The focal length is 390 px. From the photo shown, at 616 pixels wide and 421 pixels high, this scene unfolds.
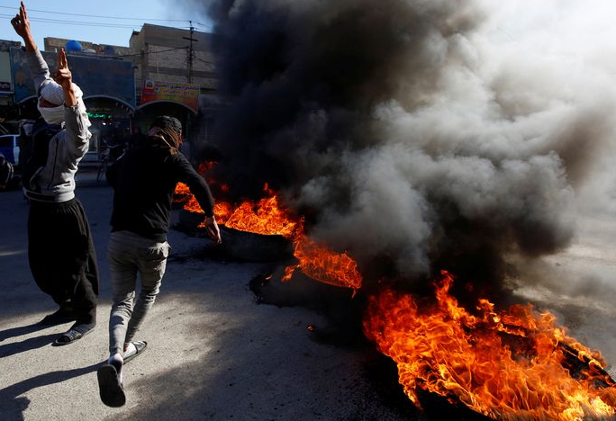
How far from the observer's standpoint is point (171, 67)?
2903 centimetres

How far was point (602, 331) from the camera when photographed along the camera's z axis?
4.19m

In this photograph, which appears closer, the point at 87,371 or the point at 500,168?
the point at 87,371

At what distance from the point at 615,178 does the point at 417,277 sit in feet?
10.3

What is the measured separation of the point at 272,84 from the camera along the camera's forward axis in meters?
7.69

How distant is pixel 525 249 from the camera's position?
394 cm

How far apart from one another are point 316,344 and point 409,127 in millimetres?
3073

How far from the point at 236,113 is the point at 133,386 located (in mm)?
6208

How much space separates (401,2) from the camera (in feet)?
21.5

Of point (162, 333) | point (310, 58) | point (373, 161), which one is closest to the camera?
point (162, 333)

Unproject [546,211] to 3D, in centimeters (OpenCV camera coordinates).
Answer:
(224, 1, 368)

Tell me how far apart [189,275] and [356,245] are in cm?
272

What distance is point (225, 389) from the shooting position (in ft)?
9.62

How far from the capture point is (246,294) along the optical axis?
4.80m

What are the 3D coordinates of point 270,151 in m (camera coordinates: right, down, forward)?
(-0.67, -1.06, 6.98)

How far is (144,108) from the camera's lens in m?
25.1

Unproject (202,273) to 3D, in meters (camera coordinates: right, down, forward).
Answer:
(-1.50, 0.89, 5.50)

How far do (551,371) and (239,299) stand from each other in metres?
3.19

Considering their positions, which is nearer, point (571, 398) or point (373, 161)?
point (571, 398)

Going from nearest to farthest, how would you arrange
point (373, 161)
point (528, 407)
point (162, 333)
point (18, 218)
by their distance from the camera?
point (528, 407) < point (162, 333) < point (373, 161) < point (18, 218)

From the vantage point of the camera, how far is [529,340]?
10.6 ft

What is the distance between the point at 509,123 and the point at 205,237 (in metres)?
5.19

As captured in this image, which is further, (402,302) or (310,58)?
(310,58)
